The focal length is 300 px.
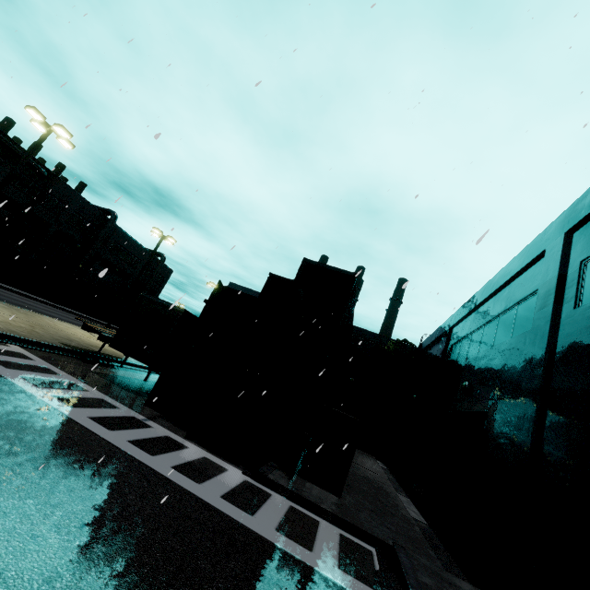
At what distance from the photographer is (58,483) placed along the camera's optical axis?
4.71m

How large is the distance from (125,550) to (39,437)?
3383 millimetres

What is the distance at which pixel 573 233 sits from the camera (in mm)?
8930

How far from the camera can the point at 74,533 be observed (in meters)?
3.87

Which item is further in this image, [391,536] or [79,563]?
[391,536]

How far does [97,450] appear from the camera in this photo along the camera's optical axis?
6.31 meters

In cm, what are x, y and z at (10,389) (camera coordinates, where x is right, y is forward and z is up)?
(-717, 744, -238)

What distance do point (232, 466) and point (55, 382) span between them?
6.32 meters

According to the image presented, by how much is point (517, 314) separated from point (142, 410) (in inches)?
562

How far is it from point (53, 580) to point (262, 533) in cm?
378

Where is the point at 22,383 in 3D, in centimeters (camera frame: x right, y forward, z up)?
(-758, 821, -245)

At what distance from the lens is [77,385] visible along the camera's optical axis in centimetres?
1014

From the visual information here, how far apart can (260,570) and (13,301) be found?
104ft

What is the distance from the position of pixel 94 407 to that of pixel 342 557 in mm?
7709

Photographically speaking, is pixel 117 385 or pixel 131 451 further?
pixel 117 385

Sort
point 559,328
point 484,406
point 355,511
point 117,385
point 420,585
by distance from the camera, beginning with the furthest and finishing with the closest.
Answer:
point 117,385 → point 484,406 → point 355,511 → point 559,328 → point 420,585

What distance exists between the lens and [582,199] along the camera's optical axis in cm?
869

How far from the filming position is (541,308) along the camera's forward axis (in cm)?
887

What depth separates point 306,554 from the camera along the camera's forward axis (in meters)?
5.84

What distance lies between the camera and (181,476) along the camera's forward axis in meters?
6.82

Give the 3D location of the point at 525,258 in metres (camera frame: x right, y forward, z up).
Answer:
(8.74, 11.16, 1.38)

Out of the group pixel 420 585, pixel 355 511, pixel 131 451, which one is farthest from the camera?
pixel 355 511
